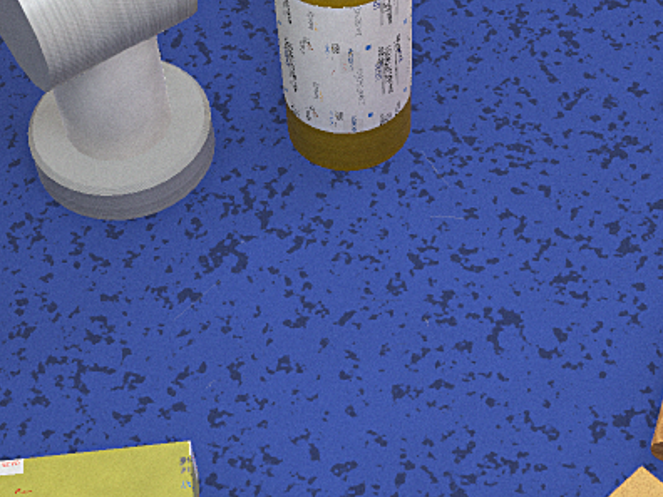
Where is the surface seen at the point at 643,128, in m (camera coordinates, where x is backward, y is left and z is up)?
(-1.028, -0.217, 0.084)

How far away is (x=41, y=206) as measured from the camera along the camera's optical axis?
1.011 metres

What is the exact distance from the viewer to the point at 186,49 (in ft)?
3.593

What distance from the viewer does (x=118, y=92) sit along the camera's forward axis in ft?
3.073

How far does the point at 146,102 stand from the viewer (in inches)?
37.78

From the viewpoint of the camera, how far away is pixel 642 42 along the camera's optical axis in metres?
1.076

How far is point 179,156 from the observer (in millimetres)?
986

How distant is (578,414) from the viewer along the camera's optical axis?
0.893 m

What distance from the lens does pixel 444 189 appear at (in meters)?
1.003

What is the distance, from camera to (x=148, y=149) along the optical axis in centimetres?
98.9
